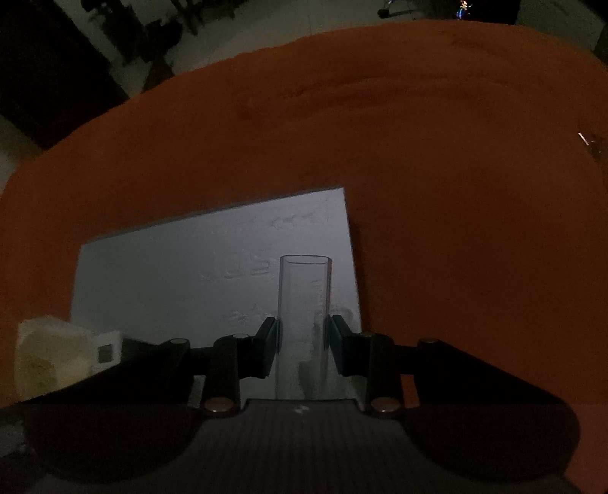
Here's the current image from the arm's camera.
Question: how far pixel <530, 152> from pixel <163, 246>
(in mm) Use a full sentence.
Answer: A straight line from pixel <530, 152> to pixel <163, 246> would be 419 mm long.

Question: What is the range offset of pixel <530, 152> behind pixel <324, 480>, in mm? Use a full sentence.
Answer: The depth of pixel <530, 152> exceeds that of pixel <324, 480> by 198 mm.

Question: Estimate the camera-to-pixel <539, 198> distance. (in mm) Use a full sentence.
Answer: From the viewpoint of this photo, pixel <539, 198> is 219 mm away.

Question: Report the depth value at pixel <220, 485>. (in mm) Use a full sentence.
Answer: Pixel <220, 485> has a depth from the camera of 34 mm.

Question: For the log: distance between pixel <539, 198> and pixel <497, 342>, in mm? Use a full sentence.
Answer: As the crow flies, pixel <539, 198> to pixel <497, 342> is 158 mm.

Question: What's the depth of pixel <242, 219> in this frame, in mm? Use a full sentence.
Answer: The distance from the camera to pixel <242, 219> is 253 mm.

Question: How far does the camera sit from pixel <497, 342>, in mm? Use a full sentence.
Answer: Pixel <497, 342> has a depth from the camera of 199 mm.

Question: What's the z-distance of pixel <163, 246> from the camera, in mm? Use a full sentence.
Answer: Pixel <163, 246> is at a depth of 268 mm.

